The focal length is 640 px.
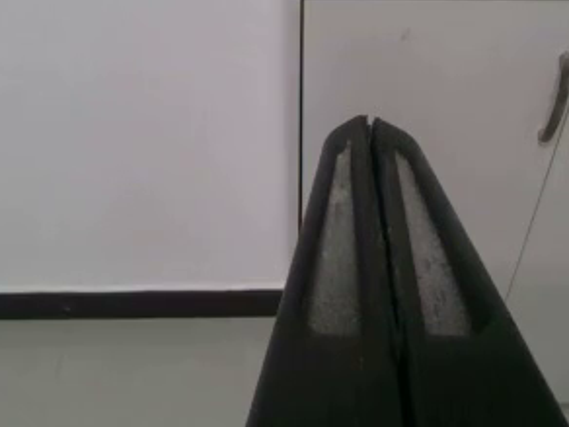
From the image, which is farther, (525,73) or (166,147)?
(166,147)

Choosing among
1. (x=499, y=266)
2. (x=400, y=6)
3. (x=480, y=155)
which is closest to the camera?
(x=400, y=6)

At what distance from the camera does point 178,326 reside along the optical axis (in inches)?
49.87

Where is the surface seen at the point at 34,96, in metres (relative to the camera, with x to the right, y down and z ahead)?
(-0.364, -0.172, 0.942)

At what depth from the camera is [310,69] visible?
1.815 feet

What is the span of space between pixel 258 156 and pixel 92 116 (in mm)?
258

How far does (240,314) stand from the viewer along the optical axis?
1274mm

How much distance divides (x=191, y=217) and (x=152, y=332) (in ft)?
0.92

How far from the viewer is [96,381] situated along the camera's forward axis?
3.938ft

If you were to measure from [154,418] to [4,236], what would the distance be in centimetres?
41.0

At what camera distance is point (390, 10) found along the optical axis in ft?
1.71

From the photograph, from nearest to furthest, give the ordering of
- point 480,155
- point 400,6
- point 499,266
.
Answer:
point 400,6, point 480,155, point 499,266

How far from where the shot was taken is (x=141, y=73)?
0.91 meters

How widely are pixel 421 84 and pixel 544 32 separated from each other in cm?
11.6

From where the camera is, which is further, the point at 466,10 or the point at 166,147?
the point at 166,147

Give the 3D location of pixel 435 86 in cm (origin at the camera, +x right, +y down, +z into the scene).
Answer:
(13.9, -11.7, 57.7)

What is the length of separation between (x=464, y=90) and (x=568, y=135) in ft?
0.43

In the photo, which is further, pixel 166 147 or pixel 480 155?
pixel 166 147

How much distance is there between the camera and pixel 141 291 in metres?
1.23

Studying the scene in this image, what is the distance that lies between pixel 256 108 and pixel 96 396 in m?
0.61

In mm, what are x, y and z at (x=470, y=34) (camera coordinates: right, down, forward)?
(162, -156, 540)

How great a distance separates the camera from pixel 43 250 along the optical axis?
3.830 feet

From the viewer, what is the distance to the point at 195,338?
125.0 cm
